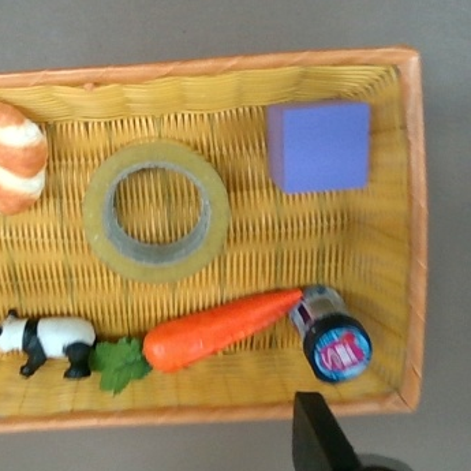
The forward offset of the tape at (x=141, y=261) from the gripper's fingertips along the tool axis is 255 millimetres.
